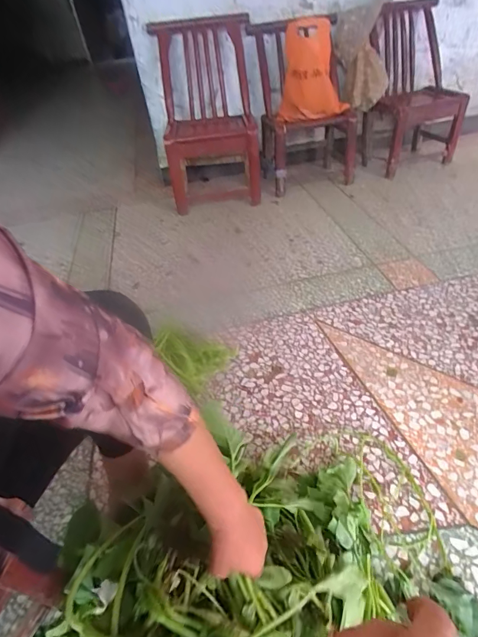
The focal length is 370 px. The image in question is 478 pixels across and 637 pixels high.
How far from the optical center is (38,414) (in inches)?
12.37

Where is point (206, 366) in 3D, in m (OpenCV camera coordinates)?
(-0.082, 0.123, 0.934)

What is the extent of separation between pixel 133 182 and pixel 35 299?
179.4 centimetres

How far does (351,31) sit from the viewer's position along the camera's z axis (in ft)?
5.026

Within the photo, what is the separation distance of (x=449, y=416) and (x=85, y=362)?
0.774m

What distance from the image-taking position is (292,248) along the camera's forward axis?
1.369 metres

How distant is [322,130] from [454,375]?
125.5cm

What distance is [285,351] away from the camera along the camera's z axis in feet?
3.195

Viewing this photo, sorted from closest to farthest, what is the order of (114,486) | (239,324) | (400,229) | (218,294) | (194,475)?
(194,475), (114,486), (239,324), (218,294), (400,229)

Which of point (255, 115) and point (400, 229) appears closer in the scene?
point (400, 229)

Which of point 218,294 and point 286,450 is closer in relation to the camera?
point 286,450

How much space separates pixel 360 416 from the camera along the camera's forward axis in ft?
2.649

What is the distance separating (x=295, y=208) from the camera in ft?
5.265

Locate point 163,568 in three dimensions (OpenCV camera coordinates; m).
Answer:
(-0.101, 0.337, 0.496)

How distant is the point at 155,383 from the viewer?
1.221 ft

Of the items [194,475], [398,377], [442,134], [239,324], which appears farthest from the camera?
[442,134]

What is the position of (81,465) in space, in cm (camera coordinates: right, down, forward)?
(-33.6, 31.3, 79.1)

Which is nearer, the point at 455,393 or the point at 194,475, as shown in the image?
the point at 194,475

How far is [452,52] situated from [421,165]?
0.621m

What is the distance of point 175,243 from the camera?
1.456 m

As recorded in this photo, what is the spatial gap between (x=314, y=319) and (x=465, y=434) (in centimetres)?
46.4

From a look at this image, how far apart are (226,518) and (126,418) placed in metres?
0.170

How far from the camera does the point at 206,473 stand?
413 mm
